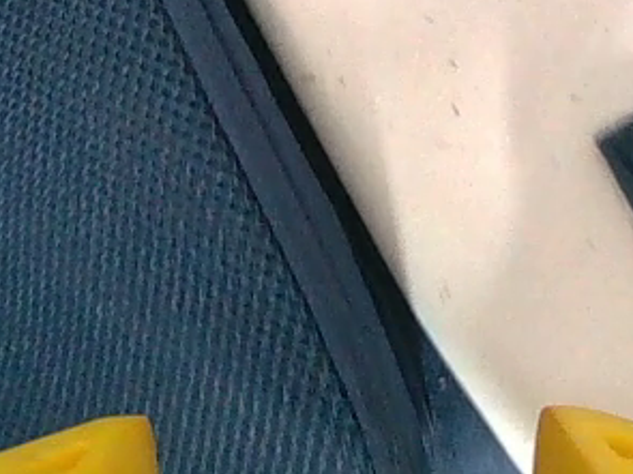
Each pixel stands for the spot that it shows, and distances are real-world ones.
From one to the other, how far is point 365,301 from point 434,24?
3.8 centimetres

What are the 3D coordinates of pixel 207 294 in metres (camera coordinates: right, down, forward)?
(-0.015, 0.008, 0.119)

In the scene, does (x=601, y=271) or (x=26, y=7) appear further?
(x=26, y=7)

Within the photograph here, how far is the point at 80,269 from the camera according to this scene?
12.7 cm

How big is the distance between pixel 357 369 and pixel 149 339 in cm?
3.2

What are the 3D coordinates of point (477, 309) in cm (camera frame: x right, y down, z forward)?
(2.1, 0.9, 11.2)

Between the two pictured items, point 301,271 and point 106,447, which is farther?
point 301,271

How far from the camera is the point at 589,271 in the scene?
0.11 meters

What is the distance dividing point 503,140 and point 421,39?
1.7cm

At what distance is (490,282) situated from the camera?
111 millimetres

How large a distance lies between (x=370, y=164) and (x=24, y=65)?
0.185ft

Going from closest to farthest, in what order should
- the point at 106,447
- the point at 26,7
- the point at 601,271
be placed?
the point at 106,447 → the point at 601,271 → the point at 26,7

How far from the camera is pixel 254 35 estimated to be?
0.392 ft

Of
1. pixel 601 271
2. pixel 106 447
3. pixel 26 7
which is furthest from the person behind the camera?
pixel 26 7

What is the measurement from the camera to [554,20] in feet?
0.34

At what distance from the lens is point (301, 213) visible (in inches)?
4.47

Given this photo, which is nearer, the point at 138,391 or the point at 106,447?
the point at 106,447

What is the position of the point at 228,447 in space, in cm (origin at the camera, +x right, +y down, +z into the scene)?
(-1.2, 2.9, 12.1)

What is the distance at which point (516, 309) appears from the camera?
0.362ft

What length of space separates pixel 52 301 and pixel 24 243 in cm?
1.0

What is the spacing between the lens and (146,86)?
0.388 feet

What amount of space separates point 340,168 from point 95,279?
0.133 ft

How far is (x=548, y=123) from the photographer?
10.5cm
